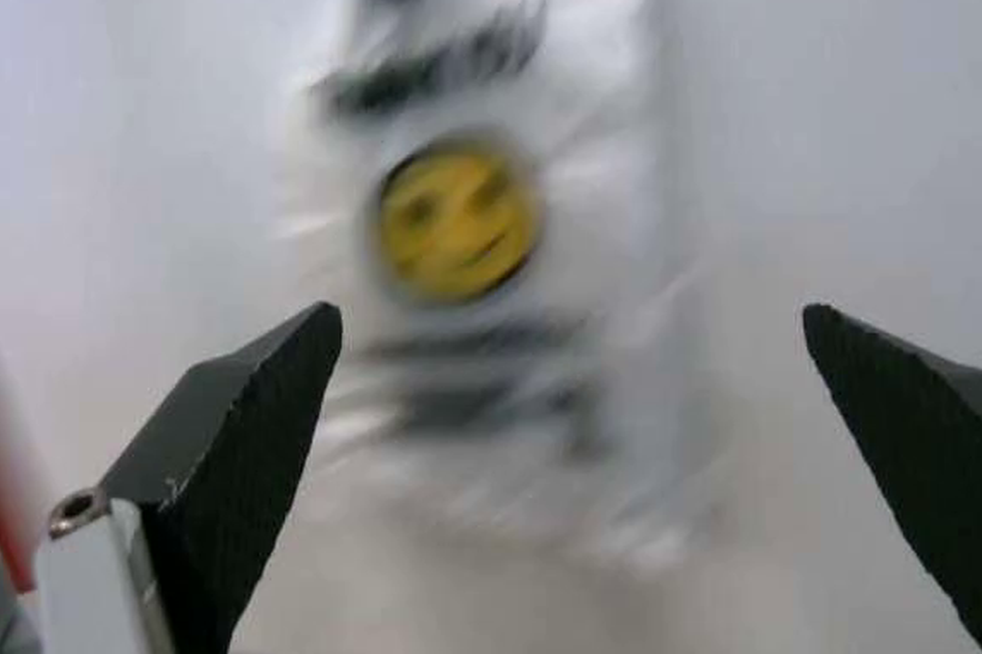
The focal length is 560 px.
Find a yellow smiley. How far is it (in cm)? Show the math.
Pixel: (455, 203)
Opposite edges: (387, 265), (520, 177)
Span in the image = √((520 - 387)² + (265 - 177)²) = 159 px
Actual span ≈ 11.0 cm
Distance from the camera = focal length · actual span / span in the image = 560 · 11.0 / 159 = 38.7 cm
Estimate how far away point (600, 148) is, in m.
0.358
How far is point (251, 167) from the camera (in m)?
0.424
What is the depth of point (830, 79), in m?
0.337
